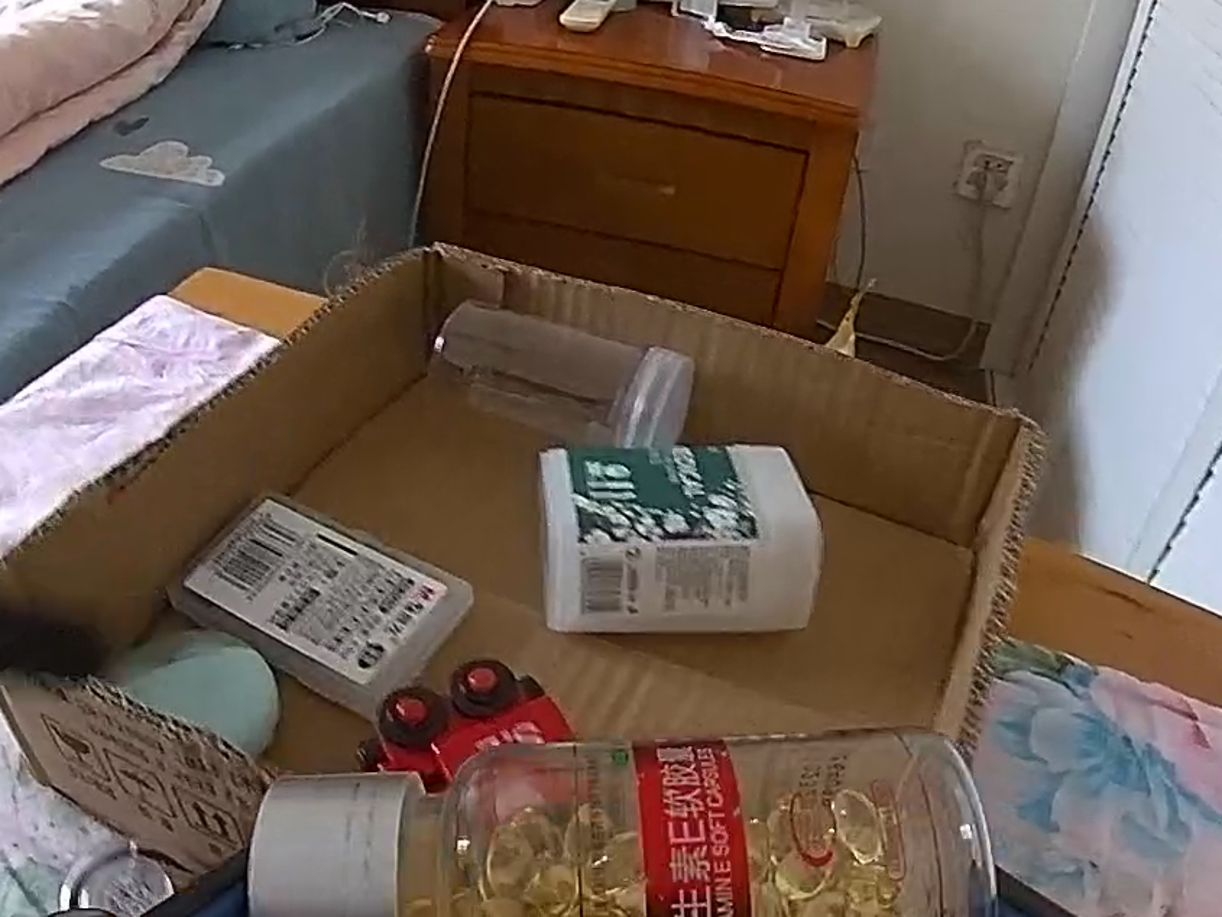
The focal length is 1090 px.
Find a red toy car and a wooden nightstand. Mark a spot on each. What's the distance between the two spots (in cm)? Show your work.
Red toy car: at (431, 734), depth ≈ 28.0 cm
Wooden nightstand: at (648, 152), depth ≈ 106.0 cm
Difference in the image plane ≈ 52.3 cm
Depth difference = 106.0 - 28.0 = 78.0 cm
Straight-line distance = sqrt(difference in the image plane^2 + depth difference^2) = sqrt(52.3^2 + 78.0^2) = 93.9 cm
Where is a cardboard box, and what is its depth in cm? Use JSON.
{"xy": [343, 420], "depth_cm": 40.0}
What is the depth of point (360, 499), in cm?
38.2
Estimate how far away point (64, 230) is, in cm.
72.9
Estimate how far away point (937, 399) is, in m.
0.370
